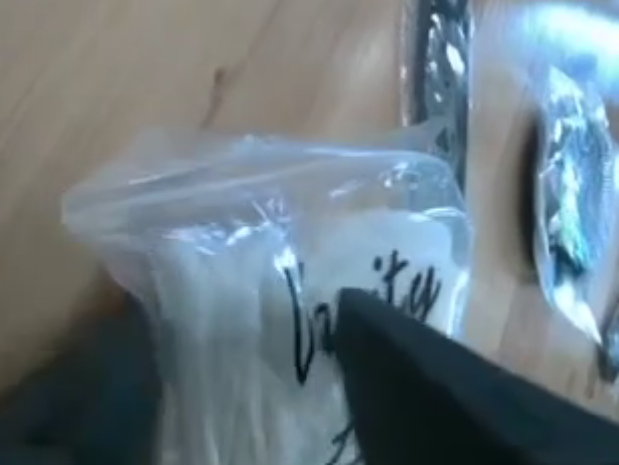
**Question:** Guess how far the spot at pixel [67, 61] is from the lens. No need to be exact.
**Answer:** 9 centimetres

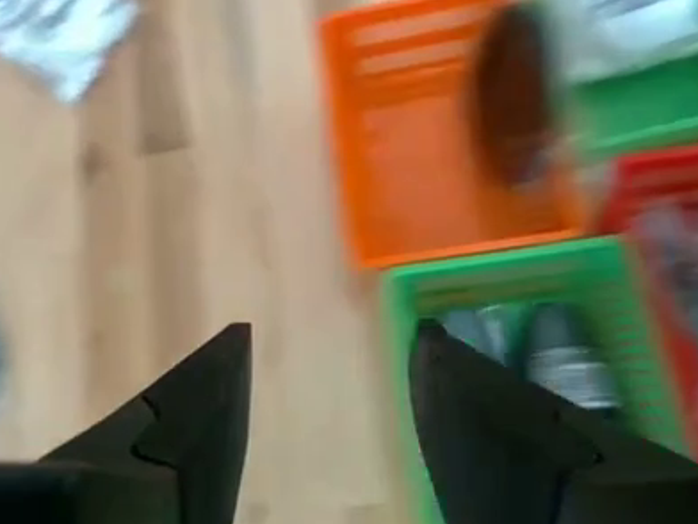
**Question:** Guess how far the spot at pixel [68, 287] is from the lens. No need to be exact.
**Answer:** 36 centimetres

